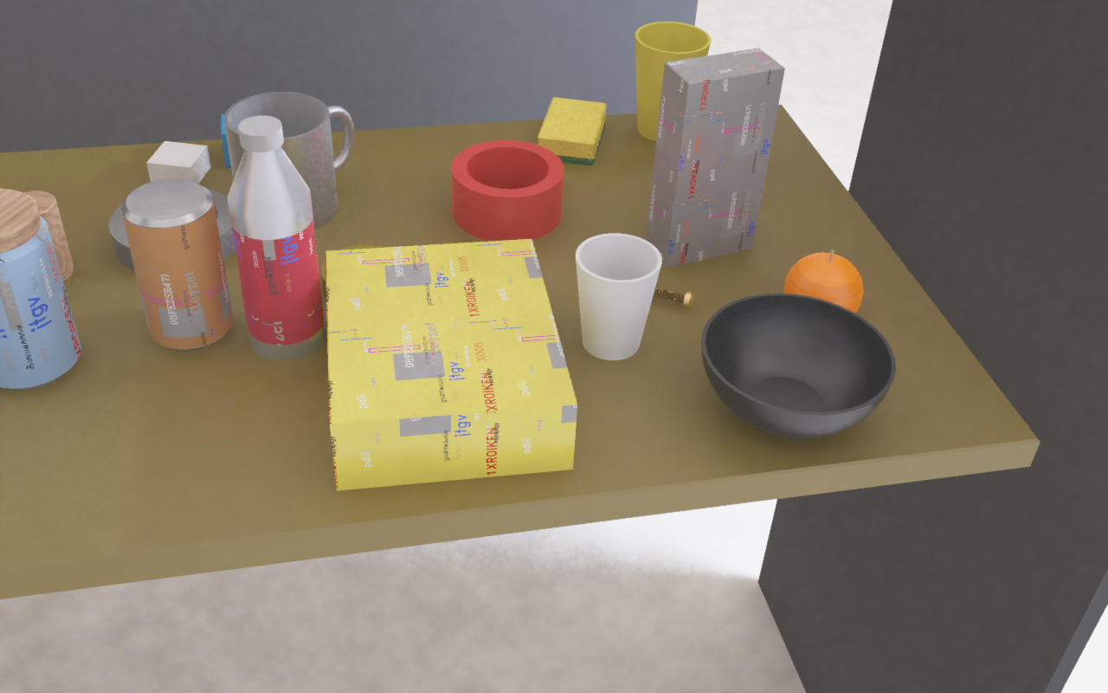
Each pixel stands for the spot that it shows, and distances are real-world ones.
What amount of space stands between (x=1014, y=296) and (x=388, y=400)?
2.053ft

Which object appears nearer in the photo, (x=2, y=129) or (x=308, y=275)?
(x=308, y=275)

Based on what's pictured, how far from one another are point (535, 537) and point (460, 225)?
3.104 feet

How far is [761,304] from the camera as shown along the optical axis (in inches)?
36.14

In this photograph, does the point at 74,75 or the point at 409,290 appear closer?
the point at 409,290

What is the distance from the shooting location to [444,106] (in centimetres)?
158.6

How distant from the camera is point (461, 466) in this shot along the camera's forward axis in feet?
2.656

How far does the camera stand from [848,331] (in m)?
0.907

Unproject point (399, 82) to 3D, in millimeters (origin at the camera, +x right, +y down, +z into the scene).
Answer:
(-207, -353, 1551)

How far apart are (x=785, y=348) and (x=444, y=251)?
0.283 meters

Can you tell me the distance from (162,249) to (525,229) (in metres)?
0.330

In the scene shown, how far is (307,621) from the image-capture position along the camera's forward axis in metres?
1.761

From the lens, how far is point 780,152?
120.8cm

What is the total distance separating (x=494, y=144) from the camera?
1098 millimetres

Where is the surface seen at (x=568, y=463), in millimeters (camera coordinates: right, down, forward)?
(10, 84, 826)

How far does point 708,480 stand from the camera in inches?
32.64

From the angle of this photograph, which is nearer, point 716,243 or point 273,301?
point 273,301
